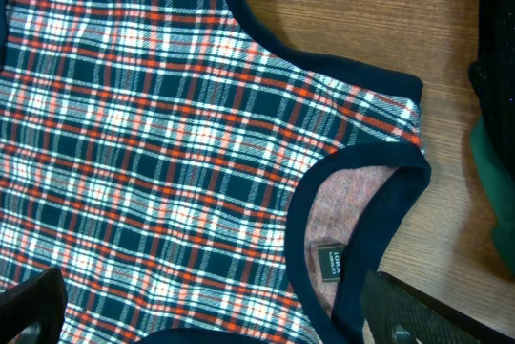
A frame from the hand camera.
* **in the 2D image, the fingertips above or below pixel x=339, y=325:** above
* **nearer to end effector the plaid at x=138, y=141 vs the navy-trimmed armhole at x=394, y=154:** the navy-trimmed armhole
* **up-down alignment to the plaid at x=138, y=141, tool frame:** 2.3 cm down
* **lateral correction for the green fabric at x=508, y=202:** right
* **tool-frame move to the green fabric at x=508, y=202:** 21.1 cm right, 4.3 cm down and 12.6 cm forward
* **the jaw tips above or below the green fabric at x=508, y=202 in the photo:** below
